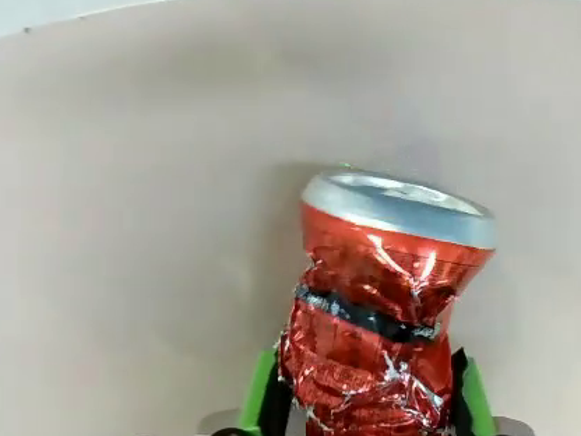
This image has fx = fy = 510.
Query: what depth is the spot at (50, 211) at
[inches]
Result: About 5.7 inches
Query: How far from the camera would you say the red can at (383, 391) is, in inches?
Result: About 4.5 inches
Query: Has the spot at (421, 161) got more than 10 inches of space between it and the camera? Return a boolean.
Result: False
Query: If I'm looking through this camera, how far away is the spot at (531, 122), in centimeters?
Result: About 14.9 centimeters
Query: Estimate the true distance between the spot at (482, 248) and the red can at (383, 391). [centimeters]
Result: About 4.3 centimeters
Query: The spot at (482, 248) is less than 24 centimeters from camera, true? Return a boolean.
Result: True
